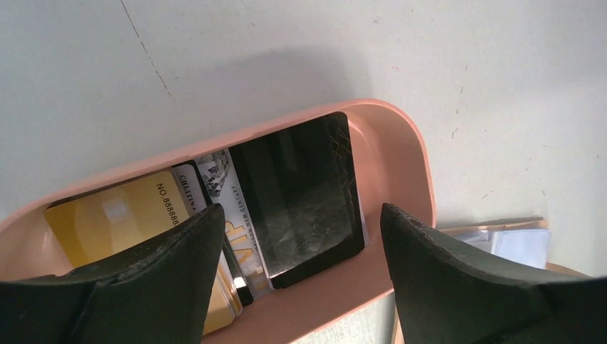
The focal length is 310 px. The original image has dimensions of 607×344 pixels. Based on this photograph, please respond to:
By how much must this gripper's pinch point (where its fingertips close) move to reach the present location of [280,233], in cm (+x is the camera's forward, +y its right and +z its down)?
(1.5, -1.1, 1.4)

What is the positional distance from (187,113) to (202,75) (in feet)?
0.066

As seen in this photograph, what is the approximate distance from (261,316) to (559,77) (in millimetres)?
287

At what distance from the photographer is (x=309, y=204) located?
0.551 feet

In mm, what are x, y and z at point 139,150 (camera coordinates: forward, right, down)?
(148, -80, -11)

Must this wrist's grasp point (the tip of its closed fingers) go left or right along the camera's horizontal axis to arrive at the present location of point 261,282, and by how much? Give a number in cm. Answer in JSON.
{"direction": "left", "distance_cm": 2.2}

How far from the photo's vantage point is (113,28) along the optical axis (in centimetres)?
13.6

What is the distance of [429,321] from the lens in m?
0.092

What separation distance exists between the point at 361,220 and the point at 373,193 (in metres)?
0.018

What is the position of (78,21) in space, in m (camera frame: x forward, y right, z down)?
(0.131, -0.098, -0.065)

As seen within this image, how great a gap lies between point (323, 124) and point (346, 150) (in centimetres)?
2.1

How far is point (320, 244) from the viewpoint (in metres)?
0.174

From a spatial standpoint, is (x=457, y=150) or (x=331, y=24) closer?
(x=331, y=24)

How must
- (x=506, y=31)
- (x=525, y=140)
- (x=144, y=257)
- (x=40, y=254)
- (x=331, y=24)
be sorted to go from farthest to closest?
(x=525, y=140), (x=506, y=31), (x=331, y=24), (x=40, y=254), (x=144, y=257)

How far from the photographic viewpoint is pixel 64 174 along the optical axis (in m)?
0.138

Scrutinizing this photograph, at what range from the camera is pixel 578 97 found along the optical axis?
258mm

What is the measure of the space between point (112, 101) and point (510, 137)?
0.870ft

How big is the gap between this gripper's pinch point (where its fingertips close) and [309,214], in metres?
0.020

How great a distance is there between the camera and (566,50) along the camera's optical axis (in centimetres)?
24.3

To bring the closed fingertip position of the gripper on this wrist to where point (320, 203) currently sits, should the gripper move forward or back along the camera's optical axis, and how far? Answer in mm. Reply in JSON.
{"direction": "forward", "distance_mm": 21}

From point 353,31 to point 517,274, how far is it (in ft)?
0.504

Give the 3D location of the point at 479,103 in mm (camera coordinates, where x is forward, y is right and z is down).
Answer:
(220, 126, -50)

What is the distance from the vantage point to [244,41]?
156mm

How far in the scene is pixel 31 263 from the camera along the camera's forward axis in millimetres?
127

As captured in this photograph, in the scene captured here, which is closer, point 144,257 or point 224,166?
point 144,257

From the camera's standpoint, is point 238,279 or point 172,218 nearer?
point 172,218

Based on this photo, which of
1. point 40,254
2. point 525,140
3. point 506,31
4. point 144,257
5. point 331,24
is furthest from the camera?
point 525,140
